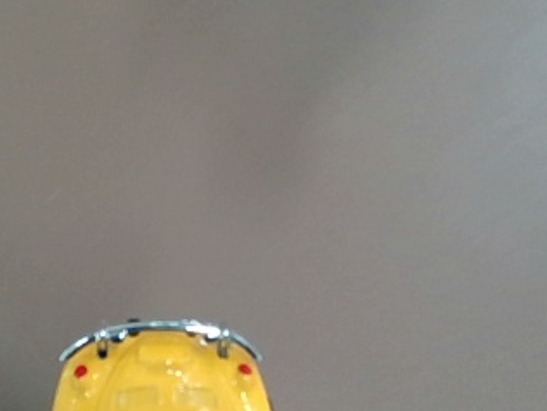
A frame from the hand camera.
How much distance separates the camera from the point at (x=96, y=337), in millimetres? about 140 mm
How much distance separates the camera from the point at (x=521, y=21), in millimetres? about 372 mm
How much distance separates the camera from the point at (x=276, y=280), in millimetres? about 371 mm
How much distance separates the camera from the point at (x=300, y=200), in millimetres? about 372 mm
